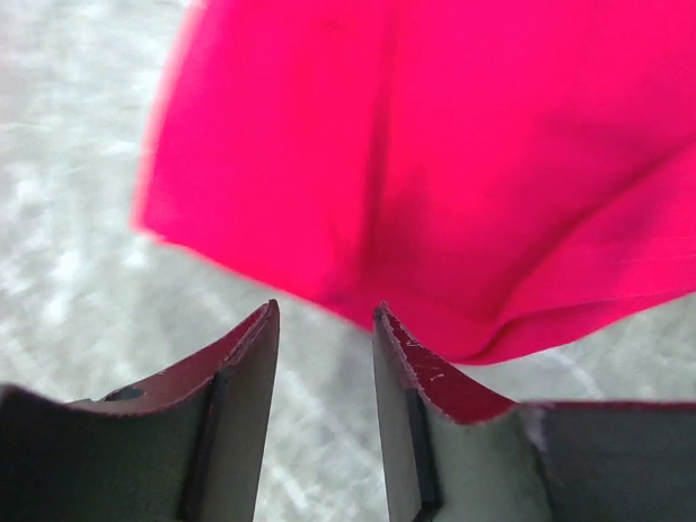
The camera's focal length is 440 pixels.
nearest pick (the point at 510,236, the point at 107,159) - The point at 510,236
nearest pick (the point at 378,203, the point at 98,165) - The point at 378,203
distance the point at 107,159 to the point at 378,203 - 5.6 inches
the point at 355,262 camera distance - 7.7 inches
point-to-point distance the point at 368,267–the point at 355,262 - 0.3 inches
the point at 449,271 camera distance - 7.5 inches
